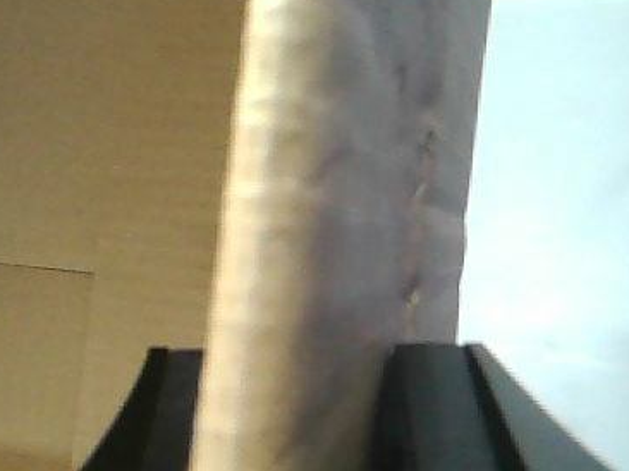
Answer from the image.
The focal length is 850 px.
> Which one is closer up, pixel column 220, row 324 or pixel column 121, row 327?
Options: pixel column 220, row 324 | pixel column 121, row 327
pixel column 220, row 324
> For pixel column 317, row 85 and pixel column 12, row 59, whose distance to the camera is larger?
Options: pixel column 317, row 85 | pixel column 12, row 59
pixel column 12, row 59
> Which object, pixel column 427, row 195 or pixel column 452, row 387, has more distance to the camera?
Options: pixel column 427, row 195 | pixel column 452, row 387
pixel column 427, row 195
